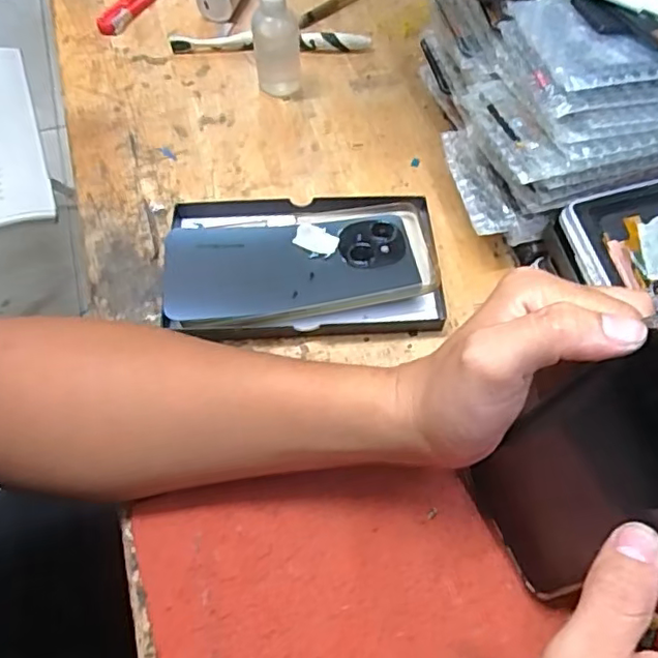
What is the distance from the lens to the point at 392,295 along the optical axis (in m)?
0.39

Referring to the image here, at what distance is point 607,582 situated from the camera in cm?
22.9

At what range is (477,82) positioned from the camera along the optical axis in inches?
15.08

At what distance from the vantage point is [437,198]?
1.498ft

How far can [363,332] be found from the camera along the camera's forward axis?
0.39 meters

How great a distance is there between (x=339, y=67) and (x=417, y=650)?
0.44 m

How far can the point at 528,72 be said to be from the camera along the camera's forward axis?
1.132 feet

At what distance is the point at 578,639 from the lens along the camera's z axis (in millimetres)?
224

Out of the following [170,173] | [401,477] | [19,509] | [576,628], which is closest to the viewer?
[576,628]

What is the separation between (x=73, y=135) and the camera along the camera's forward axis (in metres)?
0.47

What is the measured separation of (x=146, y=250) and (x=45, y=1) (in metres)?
1.52

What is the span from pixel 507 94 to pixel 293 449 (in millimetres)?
250

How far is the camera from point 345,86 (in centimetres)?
51.2

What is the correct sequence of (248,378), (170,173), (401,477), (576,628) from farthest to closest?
(170,173)
(401,477)
(248,378)
(576,628)

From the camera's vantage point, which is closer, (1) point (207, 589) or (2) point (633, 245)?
(1) point (207, 589)

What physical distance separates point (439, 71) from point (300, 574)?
0.35 metres

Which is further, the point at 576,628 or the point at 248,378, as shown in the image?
the point at 248,378

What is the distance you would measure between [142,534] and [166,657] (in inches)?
2.27

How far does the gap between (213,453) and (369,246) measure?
177 mm

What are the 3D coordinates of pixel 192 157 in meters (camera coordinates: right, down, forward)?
(-0.104, -0.134, 0.467)

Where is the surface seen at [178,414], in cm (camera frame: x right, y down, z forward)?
(-7.2, 3.9, 30.8)

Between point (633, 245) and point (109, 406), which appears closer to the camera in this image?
point (109, 406)

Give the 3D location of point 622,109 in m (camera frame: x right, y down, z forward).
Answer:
(0.165, -0.125, 0.325)
